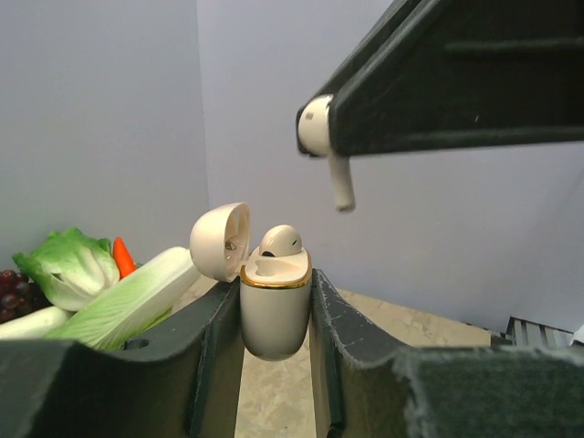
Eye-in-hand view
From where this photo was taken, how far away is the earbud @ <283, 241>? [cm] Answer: ~13.3 cm
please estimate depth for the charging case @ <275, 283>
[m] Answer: ~0.107 m
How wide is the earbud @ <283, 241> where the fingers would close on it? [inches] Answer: ~0.6 in
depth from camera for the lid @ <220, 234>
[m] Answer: ~0.105 m
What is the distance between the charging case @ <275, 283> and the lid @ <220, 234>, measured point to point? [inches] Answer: ~0.9 in
